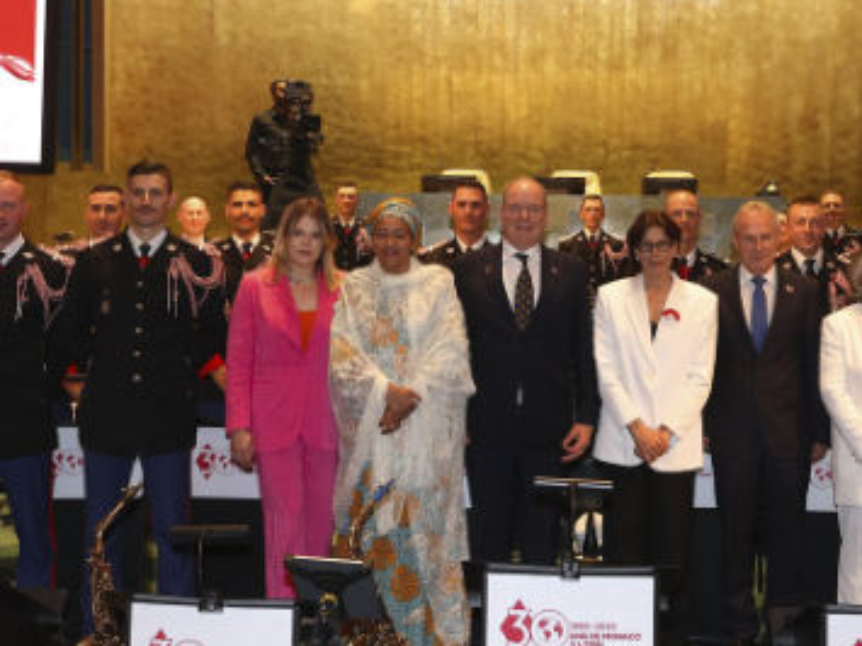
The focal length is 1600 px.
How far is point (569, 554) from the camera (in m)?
4.477
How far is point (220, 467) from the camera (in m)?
6.250
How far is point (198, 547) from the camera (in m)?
4.324
